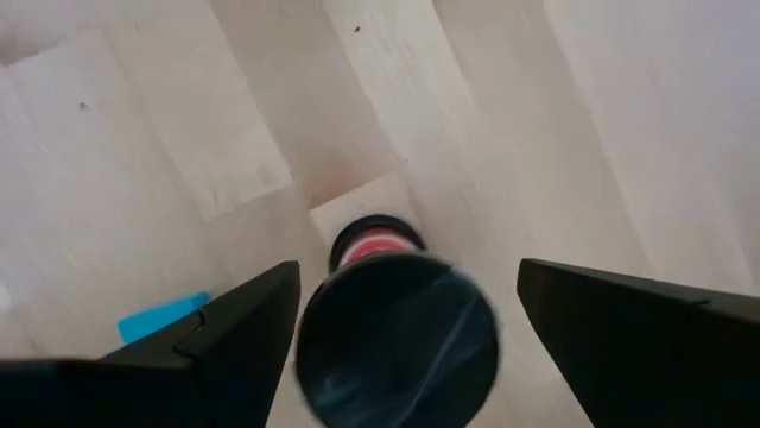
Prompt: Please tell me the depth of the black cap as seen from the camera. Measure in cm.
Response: 8

